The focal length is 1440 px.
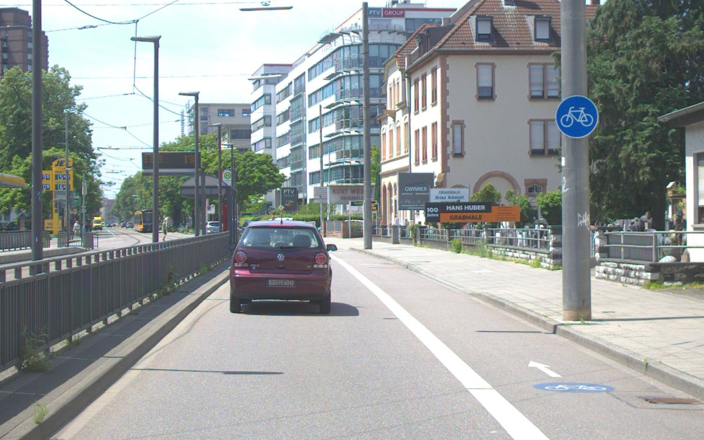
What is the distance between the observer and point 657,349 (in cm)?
1664

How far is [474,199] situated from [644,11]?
2943 cm

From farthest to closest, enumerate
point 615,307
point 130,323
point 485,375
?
point 615,307 > point 130,323 > point 485,375

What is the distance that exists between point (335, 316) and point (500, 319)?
9.02 ft

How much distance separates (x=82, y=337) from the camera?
1513cm

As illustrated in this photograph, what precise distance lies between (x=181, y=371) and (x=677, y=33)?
110ft

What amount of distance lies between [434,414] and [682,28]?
117 ft

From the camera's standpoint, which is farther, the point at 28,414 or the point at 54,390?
the point at 54,390

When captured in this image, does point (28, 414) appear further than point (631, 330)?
No

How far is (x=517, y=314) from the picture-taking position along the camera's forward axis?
24460 mm

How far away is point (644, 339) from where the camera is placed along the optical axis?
17.9 m

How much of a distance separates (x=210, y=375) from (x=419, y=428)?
4.16 meters

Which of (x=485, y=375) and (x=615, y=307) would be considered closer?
(x=485, y=375)

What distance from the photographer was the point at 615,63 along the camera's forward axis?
47554mm

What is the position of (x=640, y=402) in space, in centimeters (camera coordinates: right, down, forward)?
(255, 160, 1279)

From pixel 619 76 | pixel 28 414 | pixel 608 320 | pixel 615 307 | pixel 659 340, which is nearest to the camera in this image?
pixel 28 414

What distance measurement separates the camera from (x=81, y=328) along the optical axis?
606 inches

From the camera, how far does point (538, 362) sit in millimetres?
16312

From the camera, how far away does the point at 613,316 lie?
2204 centimetres

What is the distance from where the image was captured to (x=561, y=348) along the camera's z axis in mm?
18023

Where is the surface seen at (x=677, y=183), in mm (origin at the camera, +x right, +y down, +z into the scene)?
(10058, -1110, 44721)

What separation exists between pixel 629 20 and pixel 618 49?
1876 millimetres

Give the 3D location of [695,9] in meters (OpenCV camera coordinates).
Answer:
(10.94, -6.65, 46.02)
